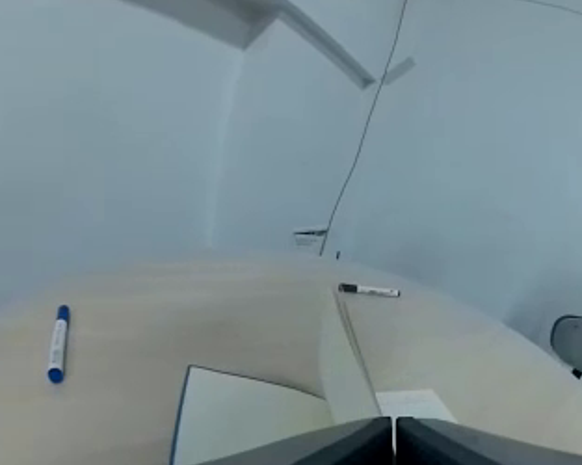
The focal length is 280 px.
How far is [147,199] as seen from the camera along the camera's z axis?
0.90 m

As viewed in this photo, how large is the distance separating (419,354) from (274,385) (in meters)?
0.24

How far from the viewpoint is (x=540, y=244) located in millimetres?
1020

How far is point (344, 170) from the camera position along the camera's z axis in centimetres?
151.8

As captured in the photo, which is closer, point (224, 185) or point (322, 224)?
point (224, 185)

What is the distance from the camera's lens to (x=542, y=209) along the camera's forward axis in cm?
100.8

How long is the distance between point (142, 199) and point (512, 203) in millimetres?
1532

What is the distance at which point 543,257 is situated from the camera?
1.01 metres

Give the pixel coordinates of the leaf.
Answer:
[348, 359]

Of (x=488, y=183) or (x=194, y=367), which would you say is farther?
(x=488, y=183)

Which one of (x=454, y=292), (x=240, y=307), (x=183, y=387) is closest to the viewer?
(x=183, y=387)

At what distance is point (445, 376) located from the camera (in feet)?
1.09

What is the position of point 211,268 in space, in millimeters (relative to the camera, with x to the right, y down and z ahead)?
(-174, 75, 628)

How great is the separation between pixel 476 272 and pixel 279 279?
1.16 m

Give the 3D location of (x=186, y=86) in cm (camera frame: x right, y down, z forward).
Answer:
(-33.8, -44.9, 87.8)

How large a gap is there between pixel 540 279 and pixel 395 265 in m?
0.81

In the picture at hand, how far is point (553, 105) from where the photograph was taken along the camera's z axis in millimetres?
939

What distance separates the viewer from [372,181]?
1.54m
